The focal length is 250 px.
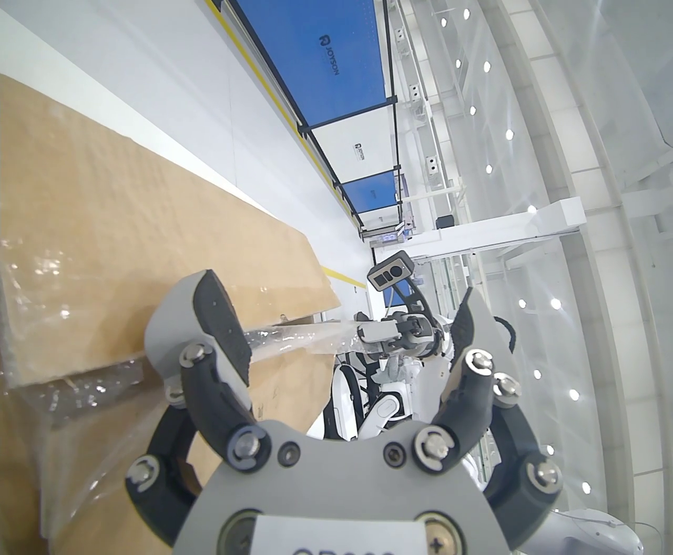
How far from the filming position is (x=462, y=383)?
7.6cm

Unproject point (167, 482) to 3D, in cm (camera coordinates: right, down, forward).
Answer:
(-4.7, 5.5, 6.3)

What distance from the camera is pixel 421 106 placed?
18.576 ft

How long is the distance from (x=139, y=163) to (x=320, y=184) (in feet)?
11.87

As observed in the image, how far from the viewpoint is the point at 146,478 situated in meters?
0.06

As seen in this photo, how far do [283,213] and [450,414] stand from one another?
91.97 inches

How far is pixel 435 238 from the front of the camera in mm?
5717

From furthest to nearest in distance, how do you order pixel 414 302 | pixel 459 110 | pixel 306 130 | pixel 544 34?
pixel 459 110, pixel 544 34, pixel 306 130, pixel 414 302

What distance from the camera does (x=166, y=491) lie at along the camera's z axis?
6.1 cm

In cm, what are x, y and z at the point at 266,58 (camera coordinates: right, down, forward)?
(-67.0, -191.8, 209.8)

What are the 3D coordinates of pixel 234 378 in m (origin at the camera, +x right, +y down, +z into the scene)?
(-0.037, 0.035, 0.086)

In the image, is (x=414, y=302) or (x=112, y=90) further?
(x=112, y=90)

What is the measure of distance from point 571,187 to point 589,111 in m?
1.25

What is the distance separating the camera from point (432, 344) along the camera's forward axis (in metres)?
0.35

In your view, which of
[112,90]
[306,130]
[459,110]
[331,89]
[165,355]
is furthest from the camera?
[459,110]

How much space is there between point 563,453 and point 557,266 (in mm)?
3887

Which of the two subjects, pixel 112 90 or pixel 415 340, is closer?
pixel 415 340

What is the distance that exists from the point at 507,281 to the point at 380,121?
5405 millimetres

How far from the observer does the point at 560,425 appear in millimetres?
4902

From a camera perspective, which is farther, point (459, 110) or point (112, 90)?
point (459, 110)

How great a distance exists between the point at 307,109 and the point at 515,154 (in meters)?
4.63

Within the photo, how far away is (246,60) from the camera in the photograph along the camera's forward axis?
6.379 ft

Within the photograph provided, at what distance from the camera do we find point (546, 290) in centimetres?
515.1
